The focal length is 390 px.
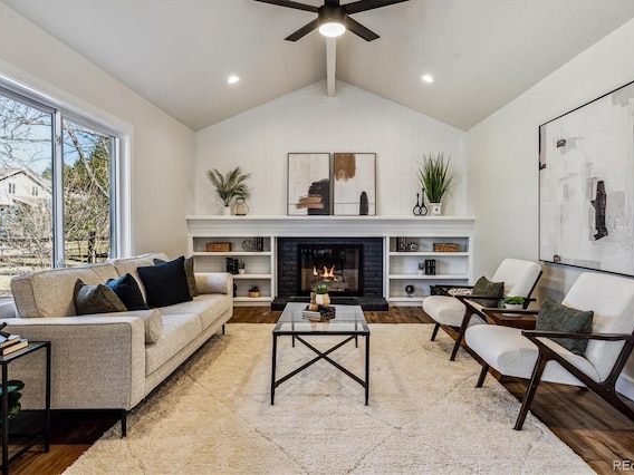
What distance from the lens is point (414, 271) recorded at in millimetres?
6149

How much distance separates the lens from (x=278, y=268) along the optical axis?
6082 millimetres

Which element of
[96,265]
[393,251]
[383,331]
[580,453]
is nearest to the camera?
[580,453]

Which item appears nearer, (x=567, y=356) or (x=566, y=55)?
(x=567, y=356)

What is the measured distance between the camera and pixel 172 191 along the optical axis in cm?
532

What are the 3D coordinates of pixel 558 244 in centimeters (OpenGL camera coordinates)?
(221, -7, -351)

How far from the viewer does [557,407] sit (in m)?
2.58

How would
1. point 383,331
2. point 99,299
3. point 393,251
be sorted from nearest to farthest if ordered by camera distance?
1. point 99,299
2. point 383,331
3. point 393,251

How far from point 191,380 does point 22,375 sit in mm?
1118

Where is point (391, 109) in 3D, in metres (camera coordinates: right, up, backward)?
(1.17, 2.00, -6.10)

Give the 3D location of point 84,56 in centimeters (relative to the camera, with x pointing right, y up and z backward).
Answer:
(-199, 156, -342)

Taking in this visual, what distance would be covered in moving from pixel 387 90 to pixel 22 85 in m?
4.39

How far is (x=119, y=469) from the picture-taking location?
6.37 ft

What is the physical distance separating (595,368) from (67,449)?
3.02 m

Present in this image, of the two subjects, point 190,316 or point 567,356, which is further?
point 190,316

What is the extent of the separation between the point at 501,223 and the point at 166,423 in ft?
13.9

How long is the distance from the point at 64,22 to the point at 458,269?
5570 millimetres

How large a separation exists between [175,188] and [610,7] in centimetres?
493

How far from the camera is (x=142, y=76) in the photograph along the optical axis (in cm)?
402

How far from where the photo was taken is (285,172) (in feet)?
20.2

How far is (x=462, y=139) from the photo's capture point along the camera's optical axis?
6.05 m

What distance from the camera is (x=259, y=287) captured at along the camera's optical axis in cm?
621

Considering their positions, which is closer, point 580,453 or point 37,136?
point 580,453
